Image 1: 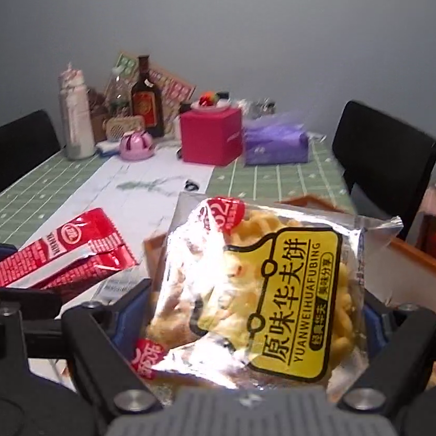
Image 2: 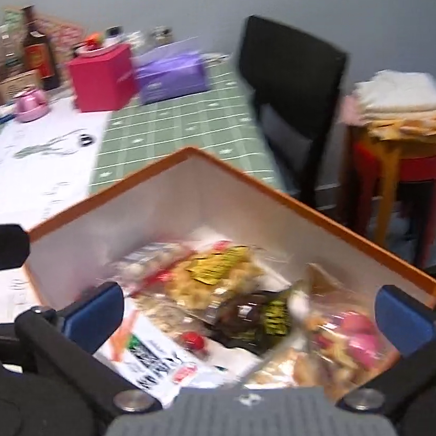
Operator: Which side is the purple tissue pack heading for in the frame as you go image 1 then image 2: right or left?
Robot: left
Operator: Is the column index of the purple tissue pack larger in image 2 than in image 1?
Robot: no
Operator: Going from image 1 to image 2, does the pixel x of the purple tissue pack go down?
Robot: yes
